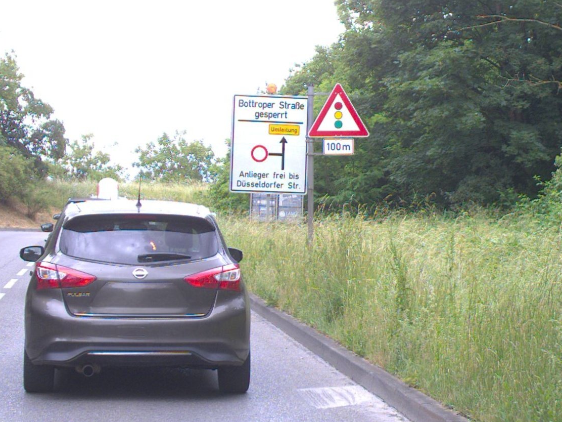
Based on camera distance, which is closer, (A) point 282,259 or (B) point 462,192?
(A) point 282,259

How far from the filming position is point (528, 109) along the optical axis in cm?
4559

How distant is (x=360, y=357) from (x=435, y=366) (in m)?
2.68

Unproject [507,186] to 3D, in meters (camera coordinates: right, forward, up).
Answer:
(5.63, 43.10, 0.61)

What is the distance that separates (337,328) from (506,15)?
1090 inches

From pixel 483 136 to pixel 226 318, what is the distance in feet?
100

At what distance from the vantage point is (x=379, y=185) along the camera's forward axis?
46780mm

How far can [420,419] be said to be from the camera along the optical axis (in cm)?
1218

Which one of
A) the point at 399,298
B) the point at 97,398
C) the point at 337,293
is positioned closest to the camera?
the point at 97,398

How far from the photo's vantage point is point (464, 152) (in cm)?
4252

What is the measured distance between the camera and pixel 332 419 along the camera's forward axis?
1229 cm

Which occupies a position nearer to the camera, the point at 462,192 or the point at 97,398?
the point at 97,398

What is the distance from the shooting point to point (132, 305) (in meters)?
12.9

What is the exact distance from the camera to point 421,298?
14407mm

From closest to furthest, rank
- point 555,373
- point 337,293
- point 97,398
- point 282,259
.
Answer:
point 555,373 < point 97,398 < point 337,293 < point 282,259

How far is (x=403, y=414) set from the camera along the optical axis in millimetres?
12572

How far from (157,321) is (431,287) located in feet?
9.29

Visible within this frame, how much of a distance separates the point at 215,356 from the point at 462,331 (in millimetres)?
1885

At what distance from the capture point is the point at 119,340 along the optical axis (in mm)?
12849

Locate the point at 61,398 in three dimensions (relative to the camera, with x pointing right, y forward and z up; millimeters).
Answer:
(-1689, 13349, -1437)

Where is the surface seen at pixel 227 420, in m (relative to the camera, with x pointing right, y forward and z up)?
(-0.37, 12.17, -1.46)

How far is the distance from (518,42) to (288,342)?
2522 cm

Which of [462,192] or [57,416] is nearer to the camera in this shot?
[57,416]
